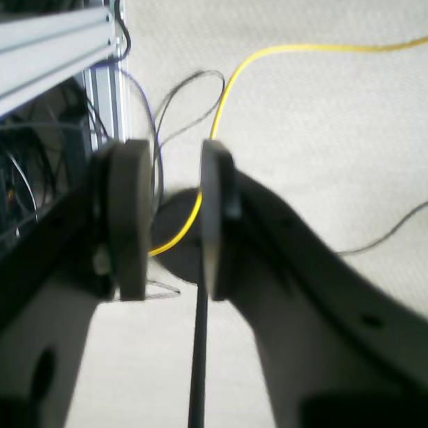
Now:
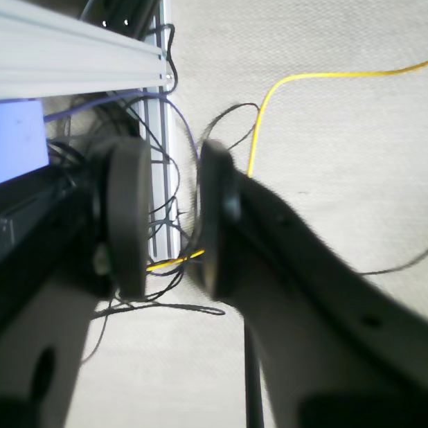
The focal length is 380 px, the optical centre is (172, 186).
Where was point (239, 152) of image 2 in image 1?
[201, 126]
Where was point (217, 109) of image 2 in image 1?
[177, 77]
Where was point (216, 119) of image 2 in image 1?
[176, 88]
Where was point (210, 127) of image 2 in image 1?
[169, 96]
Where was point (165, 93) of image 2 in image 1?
[117, 60]
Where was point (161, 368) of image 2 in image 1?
[115, 331]
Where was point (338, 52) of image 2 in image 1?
[319, 16]
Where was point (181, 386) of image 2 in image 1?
[136, 346]
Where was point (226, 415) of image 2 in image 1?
[179, 371]
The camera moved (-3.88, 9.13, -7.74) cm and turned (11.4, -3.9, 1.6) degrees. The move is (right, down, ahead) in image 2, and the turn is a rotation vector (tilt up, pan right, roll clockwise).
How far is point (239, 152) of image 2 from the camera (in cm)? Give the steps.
Match in image 1: (201, 126)
Lens distortion: small
With the camera's turn undone = (201, 126) rotated by (-11.4, 3.9, -1.6) degrees = (226, 201)
Shift in y = 201 - 152 = 49 px
Pixels from centre = 201 - 186 = 15 px
Depth = (focal length · move down - pixels from centre · move ahead) / shift = (380 · 9.13 - 15 · (-7.74)) / 49 = (3469.4 - (-116.1)) / 49 = 3585.5 / 49 = 73.2 cm
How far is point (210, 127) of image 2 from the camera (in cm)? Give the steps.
Match in image 1: (169, 96)
Lens distortion: small
With the camera's turn undone = (169, 96) rotated by (-11.4, 3.9, -1.6) degrees = (193, 173)
Shift in y = 173 - 127 = 46 px
Pixels from centre = 173 - 186 = -13 px
Depth = (focal length · move down - pixels from centre · move ahead) / shift = (380 · 9.13 - (-13) · (-7.74)) / 46 = (3469.4 - 100.62) / 46 = 3368.78 / 46 = 73.2 cm
